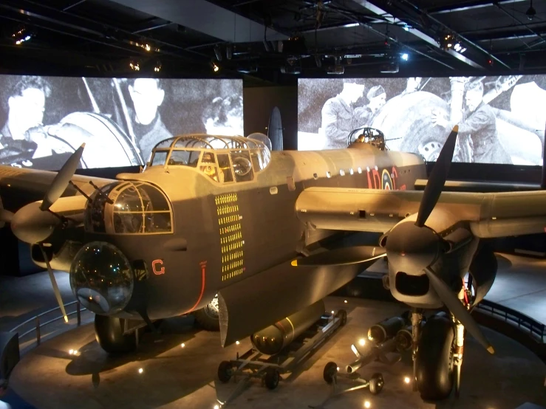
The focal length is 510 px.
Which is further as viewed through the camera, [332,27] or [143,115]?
[143,115]

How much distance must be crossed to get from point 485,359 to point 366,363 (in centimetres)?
257

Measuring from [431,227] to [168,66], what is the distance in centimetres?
1727

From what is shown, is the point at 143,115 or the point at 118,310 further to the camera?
the point at 143,115

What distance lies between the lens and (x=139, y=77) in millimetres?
19828

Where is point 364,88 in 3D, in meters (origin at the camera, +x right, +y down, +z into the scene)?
(3.91, -4.93, 21.81)

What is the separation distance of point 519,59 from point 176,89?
14.0 m

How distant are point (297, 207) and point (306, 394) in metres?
3.27

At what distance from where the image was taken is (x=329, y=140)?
2244 cm

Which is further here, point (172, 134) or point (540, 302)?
point (172, 134)

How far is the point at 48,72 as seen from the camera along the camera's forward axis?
18.0 metres

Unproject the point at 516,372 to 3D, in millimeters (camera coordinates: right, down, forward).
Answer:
(4435, 3066, 9328)

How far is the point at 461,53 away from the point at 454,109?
2.82 m

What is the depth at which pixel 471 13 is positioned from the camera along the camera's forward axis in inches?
609

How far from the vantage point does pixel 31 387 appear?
347 inches

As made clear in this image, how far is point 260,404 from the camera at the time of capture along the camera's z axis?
8242 millimetres

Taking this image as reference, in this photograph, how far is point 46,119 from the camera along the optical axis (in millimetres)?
17000

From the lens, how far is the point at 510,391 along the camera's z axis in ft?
28.3

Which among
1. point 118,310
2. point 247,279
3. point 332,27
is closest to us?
point 118,310

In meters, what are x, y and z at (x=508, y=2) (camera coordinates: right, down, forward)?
(6.33, -5.43, 13.74)

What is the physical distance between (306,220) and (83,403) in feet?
16.0

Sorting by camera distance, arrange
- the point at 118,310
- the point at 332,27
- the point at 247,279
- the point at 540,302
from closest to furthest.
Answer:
1. the point at 118,310
2. the point at 247,279
3. the point at 540,302
4. the point at 332,27

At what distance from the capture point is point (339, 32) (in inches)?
742
